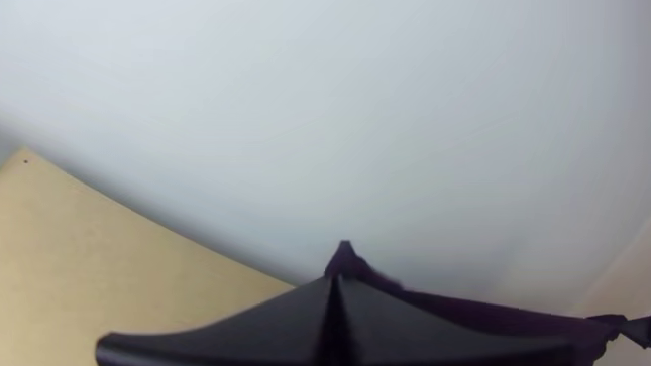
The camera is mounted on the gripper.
Estimate depth: the spot at pixel (155, 228).
Answer: 17.5 inches
Using depth, how far is the spot at pixel (597, 81) from the spot at pixel (155, 228)?
Answer: 34.2 inches
Is it the case that the spot at pixel (547, 200) lies farther from the camera than the spot at pixel (126, 158)? True or false?
Answer: True
depth of the spot at pixel (315, 55)
Answer: 19.3 inches
